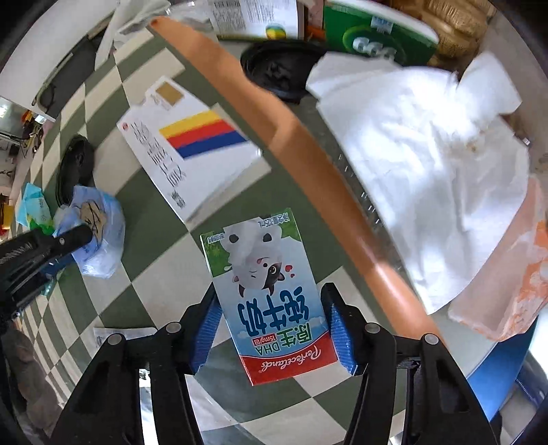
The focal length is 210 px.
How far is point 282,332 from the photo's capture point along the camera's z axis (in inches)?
3.91

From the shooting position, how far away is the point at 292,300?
102mm

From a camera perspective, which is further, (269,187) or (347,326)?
(269,187)

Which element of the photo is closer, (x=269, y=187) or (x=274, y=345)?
(x=274, y=345)

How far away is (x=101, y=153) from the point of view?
177 mm

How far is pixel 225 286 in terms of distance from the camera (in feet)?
0.34

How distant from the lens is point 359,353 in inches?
2.60

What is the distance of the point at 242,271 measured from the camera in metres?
0.10

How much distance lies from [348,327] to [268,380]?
0.05 meters

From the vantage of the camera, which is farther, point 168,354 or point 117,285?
point 117,285

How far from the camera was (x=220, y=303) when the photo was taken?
101 millimetres

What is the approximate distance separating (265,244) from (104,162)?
21.9 centimetres

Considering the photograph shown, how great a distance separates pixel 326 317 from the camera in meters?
0.10

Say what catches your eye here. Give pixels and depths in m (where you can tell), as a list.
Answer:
- green box (373,37)
- milk carton (267,290): 0.103 m

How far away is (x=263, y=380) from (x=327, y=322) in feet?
0.15

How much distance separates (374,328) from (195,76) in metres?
0.26

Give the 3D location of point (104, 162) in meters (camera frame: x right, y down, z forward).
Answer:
(-0.193, -0.079, 0.176)

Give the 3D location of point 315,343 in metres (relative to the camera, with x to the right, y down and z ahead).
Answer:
(0.022, 0.058, 0.098)
